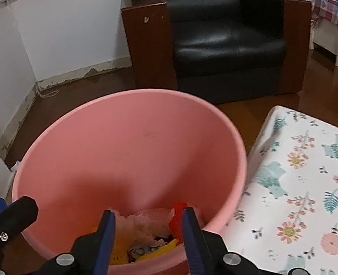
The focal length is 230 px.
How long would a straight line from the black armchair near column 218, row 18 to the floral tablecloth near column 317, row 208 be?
1.315m
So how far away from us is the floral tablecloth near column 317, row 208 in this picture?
0.178m
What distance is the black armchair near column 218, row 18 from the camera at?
1.236m
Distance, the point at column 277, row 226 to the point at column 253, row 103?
1.061m
